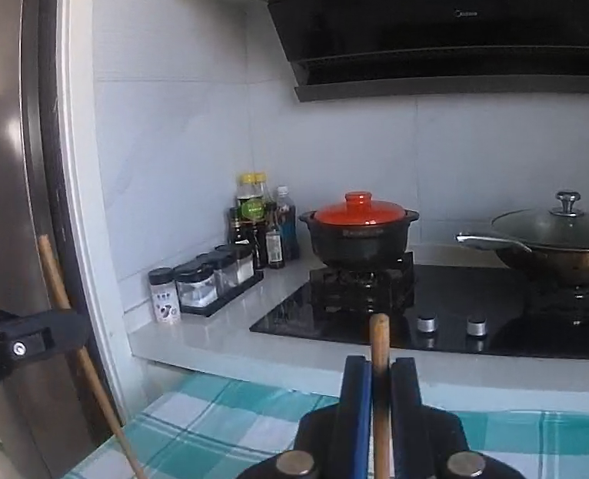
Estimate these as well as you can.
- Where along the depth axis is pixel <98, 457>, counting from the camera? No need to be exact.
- 63 cm
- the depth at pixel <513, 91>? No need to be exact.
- 94 cm
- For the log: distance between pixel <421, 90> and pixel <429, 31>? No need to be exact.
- 16 cm
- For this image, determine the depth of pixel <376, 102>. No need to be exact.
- 117 cm
